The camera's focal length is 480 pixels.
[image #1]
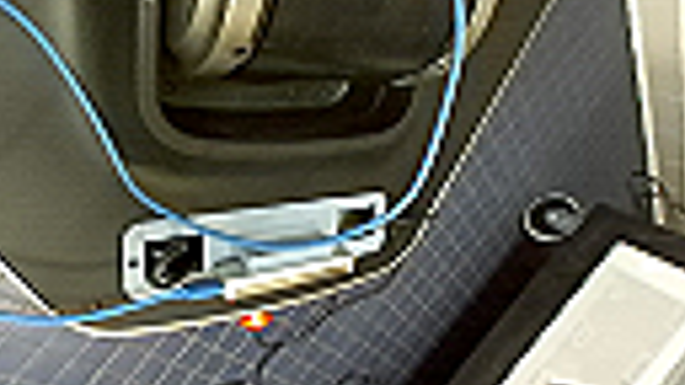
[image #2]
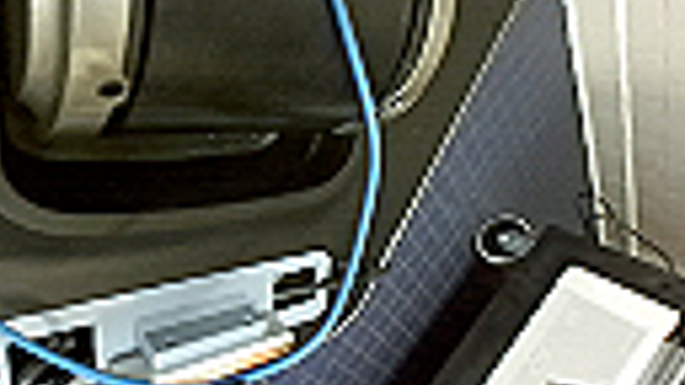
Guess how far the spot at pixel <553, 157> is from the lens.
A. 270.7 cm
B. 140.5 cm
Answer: B.
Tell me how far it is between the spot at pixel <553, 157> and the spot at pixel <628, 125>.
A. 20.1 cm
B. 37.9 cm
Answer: A.
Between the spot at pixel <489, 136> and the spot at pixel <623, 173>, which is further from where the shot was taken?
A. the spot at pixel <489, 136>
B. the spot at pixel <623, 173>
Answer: B.
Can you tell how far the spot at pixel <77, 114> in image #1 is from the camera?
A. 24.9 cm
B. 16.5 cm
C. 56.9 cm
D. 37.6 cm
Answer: A.
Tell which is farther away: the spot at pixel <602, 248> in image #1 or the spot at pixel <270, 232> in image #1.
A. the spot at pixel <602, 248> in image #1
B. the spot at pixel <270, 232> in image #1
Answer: A.
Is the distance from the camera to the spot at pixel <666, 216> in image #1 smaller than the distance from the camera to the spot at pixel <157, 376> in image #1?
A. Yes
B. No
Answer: B.
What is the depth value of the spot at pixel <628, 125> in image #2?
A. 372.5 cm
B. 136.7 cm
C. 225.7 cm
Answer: B.
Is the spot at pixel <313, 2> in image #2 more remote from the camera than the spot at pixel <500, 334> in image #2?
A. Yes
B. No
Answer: B.
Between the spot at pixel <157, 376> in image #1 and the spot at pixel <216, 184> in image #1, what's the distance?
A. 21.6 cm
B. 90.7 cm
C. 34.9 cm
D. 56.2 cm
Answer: D.
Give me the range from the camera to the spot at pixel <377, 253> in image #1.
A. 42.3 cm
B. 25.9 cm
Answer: A.
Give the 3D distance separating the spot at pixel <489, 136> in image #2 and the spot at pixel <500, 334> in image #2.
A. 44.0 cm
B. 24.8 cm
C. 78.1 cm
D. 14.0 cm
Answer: A.
